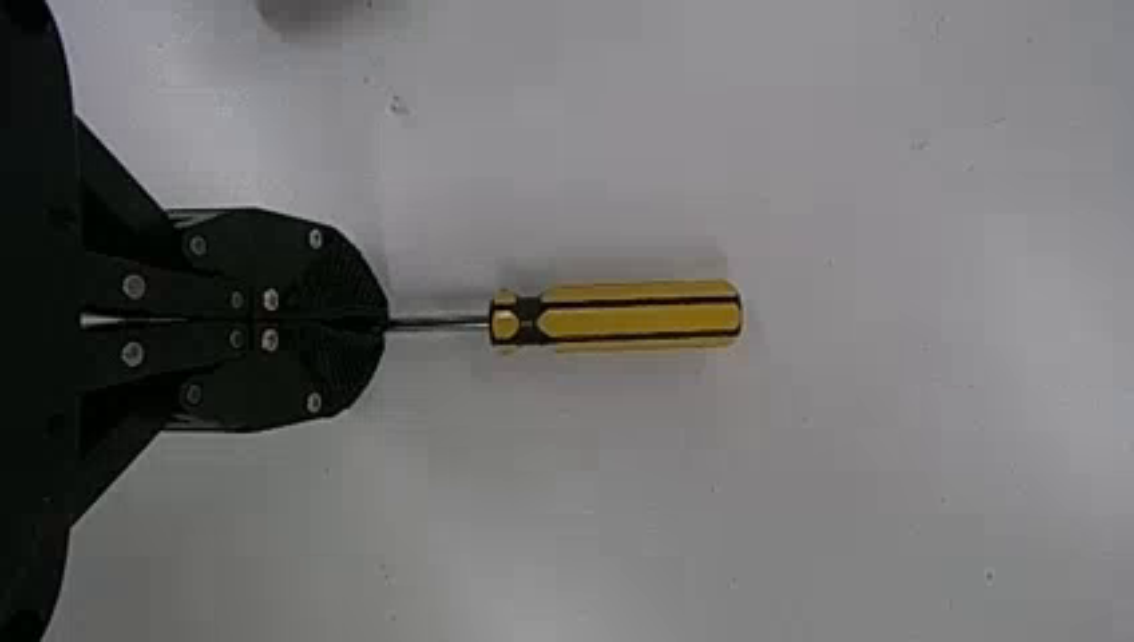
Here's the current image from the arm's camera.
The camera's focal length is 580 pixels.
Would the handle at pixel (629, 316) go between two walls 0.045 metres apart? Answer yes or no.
yes
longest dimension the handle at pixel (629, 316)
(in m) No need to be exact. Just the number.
0.07
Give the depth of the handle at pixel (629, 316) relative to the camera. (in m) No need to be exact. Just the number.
0.17
